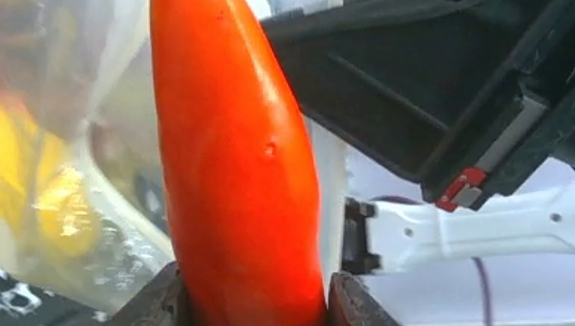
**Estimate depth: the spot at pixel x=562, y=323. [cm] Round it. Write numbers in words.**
eighty-four centimetres

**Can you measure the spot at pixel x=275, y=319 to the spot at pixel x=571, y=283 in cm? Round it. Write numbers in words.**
eighty-two centimetres

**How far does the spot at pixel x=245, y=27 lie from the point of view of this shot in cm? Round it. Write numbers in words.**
eleven centimetres

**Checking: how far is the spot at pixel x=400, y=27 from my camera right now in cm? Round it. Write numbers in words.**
twenty centimetres

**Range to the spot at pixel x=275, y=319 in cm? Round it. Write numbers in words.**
twelve centimetres

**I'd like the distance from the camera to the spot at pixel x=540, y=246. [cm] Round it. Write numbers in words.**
fifty-two centimetres

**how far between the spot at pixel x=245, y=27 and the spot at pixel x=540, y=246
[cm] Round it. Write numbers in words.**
forty-seven centimetres

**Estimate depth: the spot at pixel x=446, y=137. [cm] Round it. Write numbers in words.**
twenty-one centimetres

